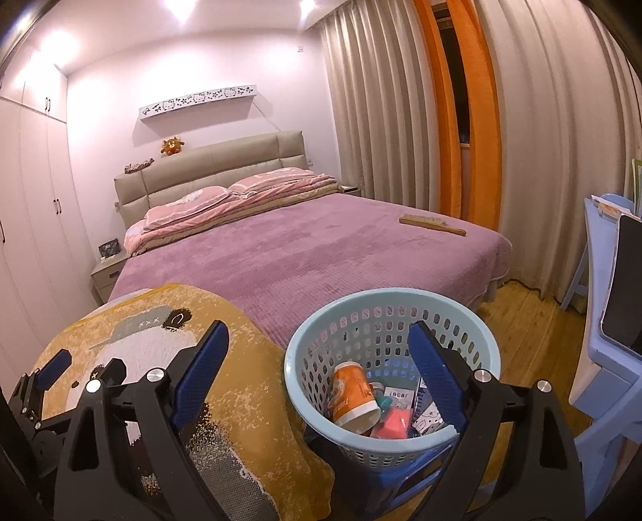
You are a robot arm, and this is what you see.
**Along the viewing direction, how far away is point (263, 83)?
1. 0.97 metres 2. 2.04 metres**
2

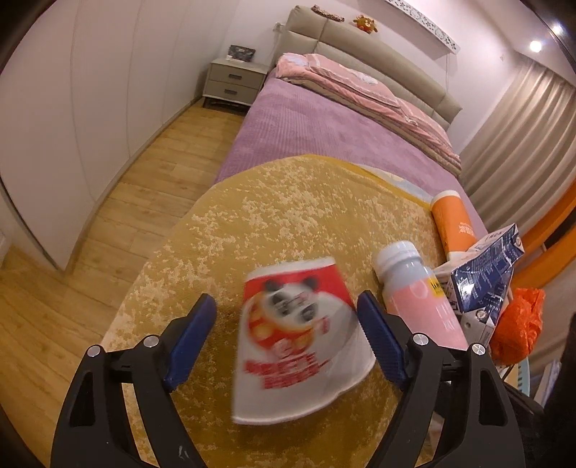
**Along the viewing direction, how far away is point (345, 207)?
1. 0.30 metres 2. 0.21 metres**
2

